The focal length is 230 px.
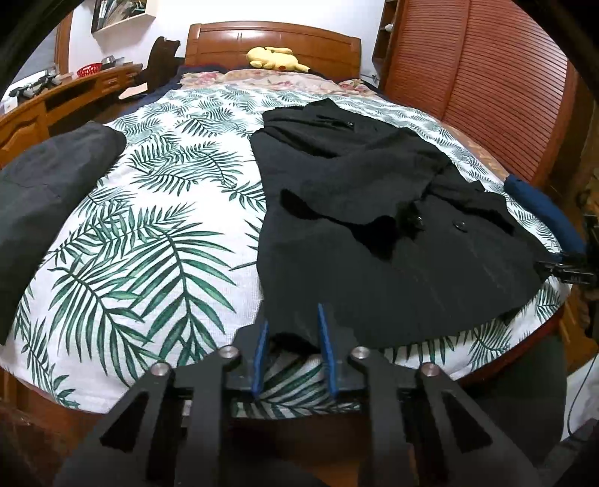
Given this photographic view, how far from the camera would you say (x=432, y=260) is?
18.4 centimetres

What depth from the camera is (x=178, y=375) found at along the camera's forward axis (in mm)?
64

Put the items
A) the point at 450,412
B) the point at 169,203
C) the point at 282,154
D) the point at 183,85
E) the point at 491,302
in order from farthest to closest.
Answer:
the point at 183,85, the point at 282,154, the point at 169,203, the point at 491,302, the point at 450,412

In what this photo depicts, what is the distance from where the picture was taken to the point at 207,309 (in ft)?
0.38

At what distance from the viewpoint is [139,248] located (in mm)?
145

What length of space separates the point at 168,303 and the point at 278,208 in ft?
0.40

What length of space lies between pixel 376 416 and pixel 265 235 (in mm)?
138

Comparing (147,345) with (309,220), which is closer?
(147,345)

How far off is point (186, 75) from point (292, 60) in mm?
780

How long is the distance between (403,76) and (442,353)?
1.82 m

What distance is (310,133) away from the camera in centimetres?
37.2

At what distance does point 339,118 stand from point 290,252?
1.683 feet

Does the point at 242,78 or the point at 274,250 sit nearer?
the point at 274,250

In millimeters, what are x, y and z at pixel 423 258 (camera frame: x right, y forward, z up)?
(112, 183, -8)

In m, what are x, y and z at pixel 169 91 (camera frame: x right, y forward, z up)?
(-0.588, 0.747, 0.721)

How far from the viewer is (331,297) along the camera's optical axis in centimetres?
13.2

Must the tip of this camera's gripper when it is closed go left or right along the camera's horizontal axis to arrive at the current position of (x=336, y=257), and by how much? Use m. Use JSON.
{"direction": "right", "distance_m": 0.027}

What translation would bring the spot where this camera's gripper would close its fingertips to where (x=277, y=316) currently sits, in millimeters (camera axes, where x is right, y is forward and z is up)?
(-10, -16, 0)

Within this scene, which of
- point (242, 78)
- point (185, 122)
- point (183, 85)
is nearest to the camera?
point (185, 122)

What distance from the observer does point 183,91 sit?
2.511 ft

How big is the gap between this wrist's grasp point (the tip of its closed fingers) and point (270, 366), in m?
0.04

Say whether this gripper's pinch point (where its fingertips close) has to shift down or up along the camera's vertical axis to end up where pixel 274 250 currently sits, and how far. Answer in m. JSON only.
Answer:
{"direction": "up", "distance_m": 0.034}

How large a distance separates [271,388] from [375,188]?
7.65 inches

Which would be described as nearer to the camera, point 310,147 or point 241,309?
point 241,309

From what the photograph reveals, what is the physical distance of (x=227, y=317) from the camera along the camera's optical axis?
0.12m

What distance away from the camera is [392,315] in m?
0.13

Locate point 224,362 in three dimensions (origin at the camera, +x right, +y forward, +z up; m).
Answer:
(-0.026, 0.071, -0.039)
